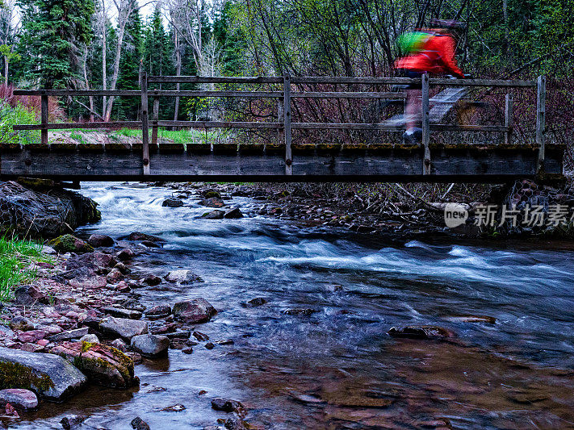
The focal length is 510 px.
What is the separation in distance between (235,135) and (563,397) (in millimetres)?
15441

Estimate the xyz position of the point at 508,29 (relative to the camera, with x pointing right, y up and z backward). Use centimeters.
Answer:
(1113, 934, -2542)

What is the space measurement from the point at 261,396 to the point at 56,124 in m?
7.56

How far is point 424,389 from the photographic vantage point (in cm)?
334

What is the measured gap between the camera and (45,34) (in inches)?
1128

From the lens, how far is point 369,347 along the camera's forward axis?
13.6 ft

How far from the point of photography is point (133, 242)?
9.17 m

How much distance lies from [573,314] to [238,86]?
1195 centimetres

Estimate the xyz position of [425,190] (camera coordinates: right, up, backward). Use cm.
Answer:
(352, 62, -1294)

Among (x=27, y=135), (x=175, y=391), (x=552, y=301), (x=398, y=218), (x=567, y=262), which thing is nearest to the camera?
(x=175, y=391)

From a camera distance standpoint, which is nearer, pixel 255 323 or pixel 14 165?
pixel 255 323

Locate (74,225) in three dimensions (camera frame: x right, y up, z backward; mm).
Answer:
(-4294, -212, -10460)

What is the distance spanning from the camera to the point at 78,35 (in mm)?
30063

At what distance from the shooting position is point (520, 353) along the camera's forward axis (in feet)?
13.3

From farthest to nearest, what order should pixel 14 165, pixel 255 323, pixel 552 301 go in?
pixel 14 165
pixel 552 301
pixel 255 323

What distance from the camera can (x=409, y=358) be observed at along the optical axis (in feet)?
12.8

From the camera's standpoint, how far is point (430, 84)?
9.40 meters

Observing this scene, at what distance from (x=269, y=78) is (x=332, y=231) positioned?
361 centimetres

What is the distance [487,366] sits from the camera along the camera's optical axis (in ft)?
12.3

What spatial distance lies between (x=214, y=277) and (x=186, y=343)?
8.62 feet

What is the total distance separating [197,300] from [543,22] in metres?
22.6

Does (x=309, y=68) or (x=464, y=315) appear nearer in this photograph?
(x=464, y=315)

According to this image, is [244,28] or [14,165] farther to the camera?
[244,28]
